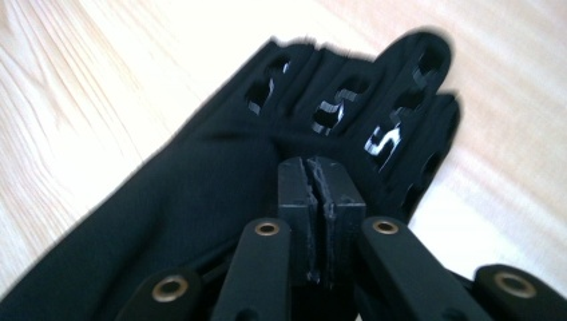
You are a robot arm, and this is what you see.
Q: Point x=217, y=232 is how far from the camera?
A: 9.7 cm
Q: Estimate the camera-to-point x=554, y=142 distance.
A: 13.0 cm
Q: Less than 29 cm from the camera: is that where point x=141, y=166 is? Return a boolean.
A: true
